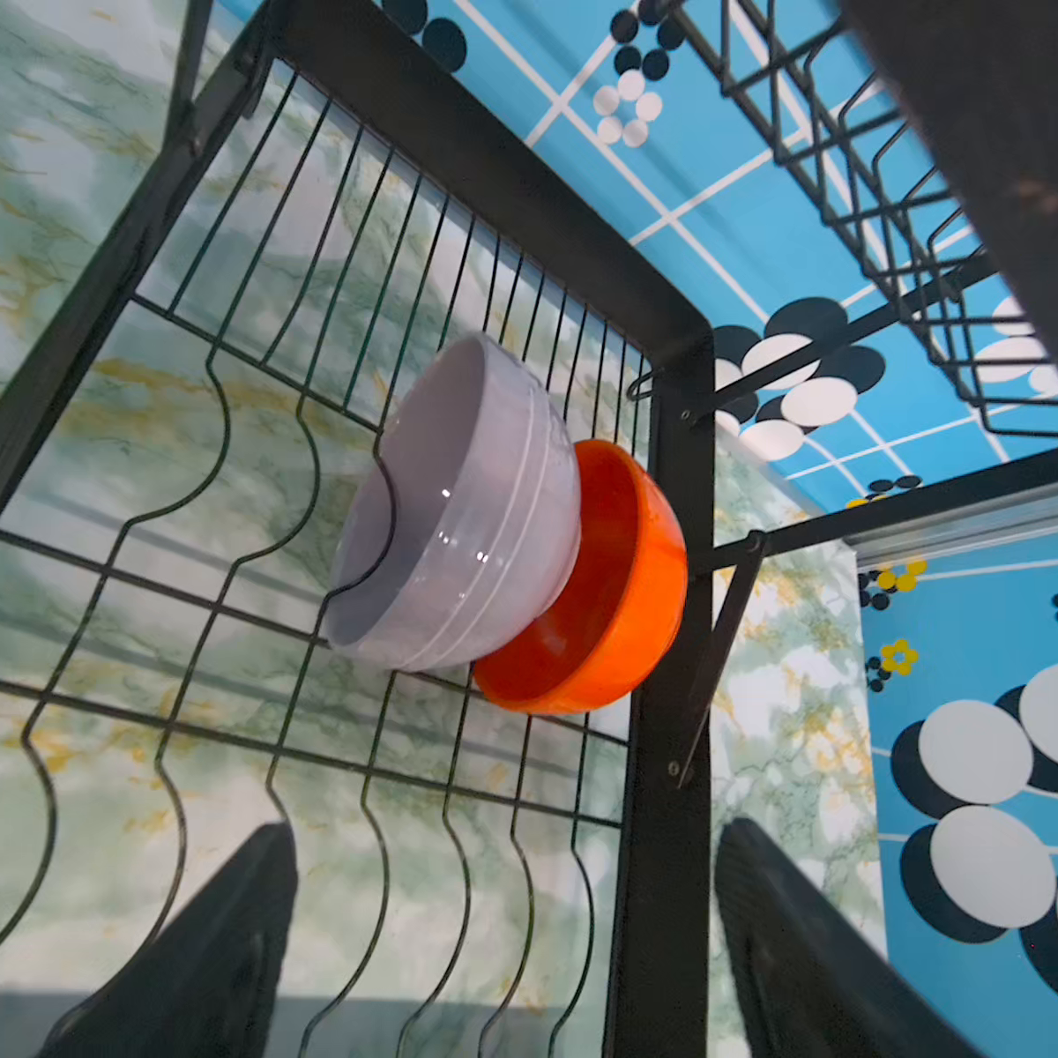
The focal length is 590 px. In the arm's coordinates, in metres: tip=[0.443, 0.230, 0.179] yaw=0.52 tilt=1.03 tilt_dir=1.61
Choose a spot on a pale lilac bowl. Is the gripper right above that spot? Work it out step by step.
Pale lilac bowl: at (461, 514)
Where the gripper would land: (222, 813)
Error right in the picture ≈ 0.020 m
Error up in the picture ≈ 0.075 m
Picture right, in the arm's axes = (cos(yaw), sin(yaw)) = (cos(0.52), sin(0.52)) = (0.868, 0.497)
Picture up, in the arm's axes = (-sin(yaw), cos(yaw)) = (-0.497, 0.868)
Move = error right × picture right + error up × picture up = 0.020 × (0.868, 0.497) + 0.075 × (-0.497, 0.868) = (-0.020, 0.075) m
Target = tip + move = (0.443, 0.230) + (-0.020, 0.075) = (0.423, 0.305) m
Distance to move = √((-0.020)² + 0.075²) = 0.078 m
Lined up (within 0.02 m)? 0.078 ≥ 0.02, so no
